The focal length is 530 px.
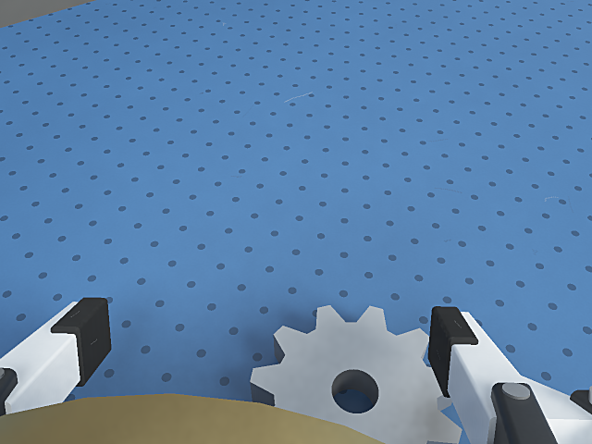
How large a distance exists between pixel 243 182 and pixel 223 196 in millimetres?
11

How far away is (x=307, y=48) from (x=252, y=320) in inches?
7.00

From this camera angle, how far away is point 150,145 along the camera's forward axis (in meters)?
0.230

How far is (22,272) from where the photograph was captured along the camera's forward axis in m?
0.181

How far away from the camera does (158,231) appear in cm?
19.4

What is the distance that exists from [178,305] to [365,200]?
0.082m

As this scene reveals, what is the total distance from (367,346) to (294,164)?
9.6 cm

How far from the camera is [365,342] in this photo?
0.149 meters

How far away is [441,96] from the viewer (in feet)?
0.846

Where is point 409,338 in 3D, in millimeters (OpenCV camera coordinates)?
(32, 33, 150)

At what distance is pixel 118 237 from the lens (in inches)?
7.56

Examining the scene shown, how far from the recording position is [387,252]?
18.7 centimetres

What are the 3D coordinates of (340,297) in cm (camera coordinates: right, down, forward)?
(1.5, 2.5, 17.4)

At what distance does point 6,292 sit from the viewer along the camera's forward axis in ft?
0.573
